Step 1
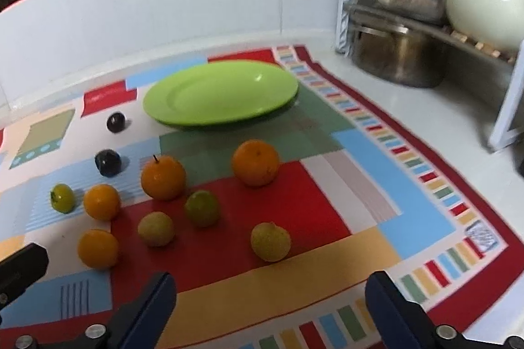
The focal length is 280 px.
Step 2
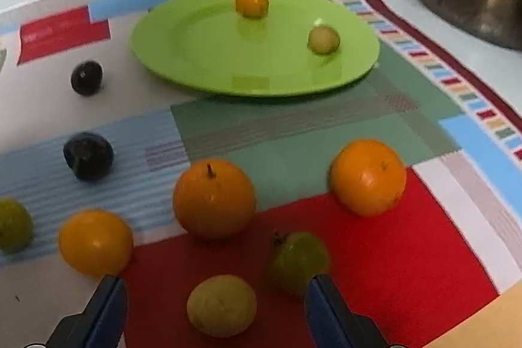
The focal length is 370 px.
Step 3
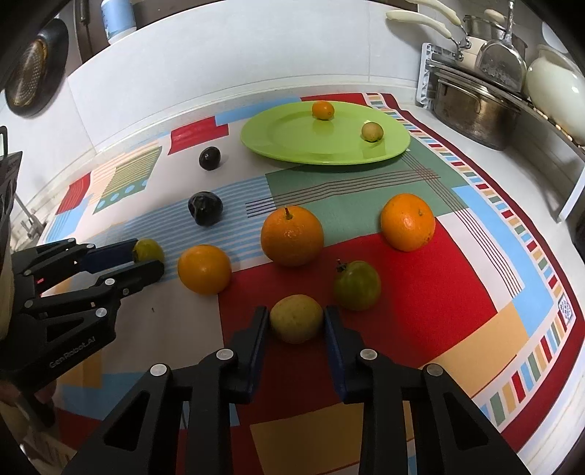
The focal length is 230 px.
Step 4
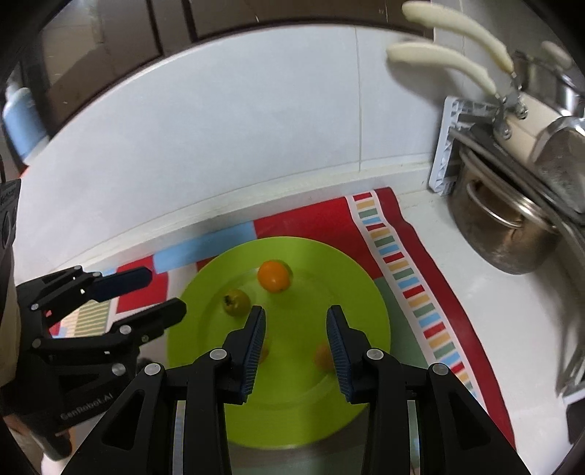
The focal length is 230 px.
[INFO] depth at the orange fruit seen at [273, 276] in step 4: 22.1 centimeters
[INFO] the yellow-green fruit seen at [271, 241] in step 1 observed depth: 18.3 centimeters
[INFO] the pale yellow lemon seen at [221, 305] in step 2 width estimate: 2.9 centimeters
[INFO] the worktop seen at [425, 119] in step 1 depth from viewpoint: 34.9 centimeters
